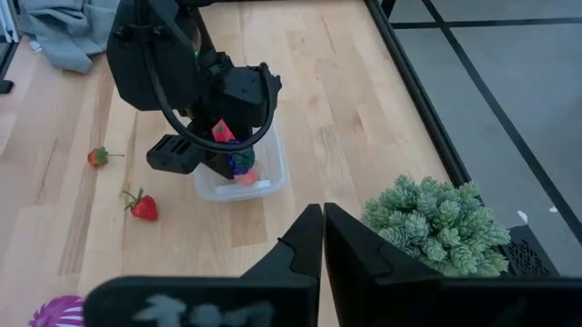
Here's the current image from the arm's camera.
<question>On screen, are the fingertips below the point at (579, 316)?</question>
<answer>no</answer>
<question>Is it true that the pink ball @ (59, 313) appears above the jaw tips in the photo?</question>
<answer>no</answer>
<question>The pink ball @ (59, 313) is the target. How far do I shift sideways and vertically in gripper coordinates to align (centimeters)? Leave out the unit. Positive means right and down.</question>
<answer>-25.3, 19.7</answer>
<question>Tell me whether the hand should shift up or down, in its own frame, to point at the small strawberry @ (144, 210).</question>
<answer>down</answer>
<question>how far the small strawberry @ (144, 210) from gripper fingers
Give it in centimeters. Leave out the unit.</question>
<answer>34.6</answer>
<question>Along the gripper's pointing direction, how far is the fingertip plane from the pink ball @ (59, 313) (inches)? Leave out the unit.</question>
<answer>5.3</answer>
